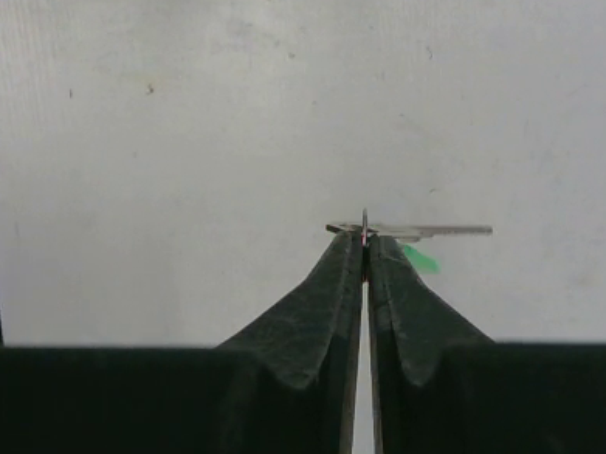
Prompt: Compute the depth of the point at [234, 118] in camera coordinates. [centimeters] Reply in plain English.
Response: Its depth is about 44.0 centimeters.

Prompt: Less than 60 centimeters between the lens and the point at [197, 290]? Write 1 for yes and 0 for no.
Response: 1

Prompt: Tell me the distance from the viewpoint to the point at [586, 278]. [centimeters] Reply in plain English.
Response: I'd estimate 52.0 centimeters.

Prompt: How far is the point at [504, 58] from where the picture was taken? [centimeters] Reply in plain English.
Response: Somewhere near 47.2 centimeters.

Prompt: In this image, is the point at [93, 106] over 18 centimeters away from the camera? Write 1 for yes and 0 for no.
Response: 1

